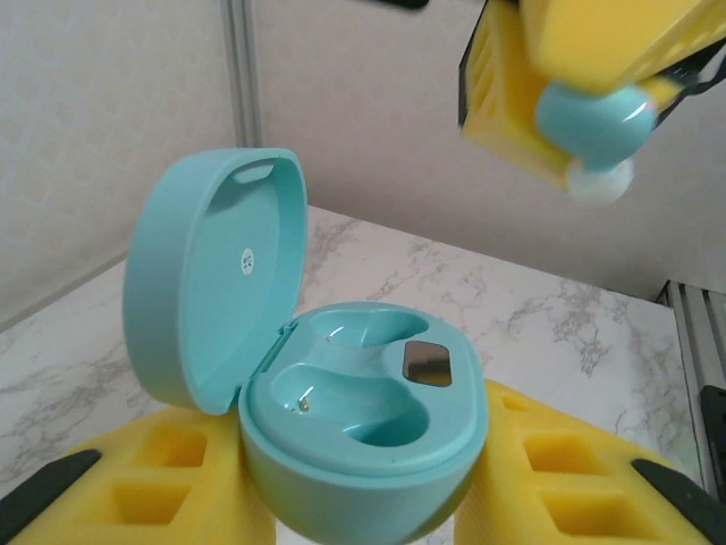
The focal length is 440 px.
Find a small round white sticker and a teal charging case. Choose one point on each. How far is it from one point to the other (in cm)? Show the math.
Small round white sticker: pixel (247, 258), depth ~ 9.0 cm
Teal charging case: pixel (359, 397), depth ~ 7.3 cm
Offset across the image ~ 3.3 cm
Depth offset = 9.0 - 7.3 = 1.7 cm
Total distance = sqrt(offset across the image**2 + depth offset**2) = sqrt(3.3**2 + 1.7**2) = 3.7 cm
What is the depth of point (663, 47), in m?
0.08
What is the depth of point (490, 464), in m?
0.06
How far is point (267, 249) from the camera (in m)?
0.10
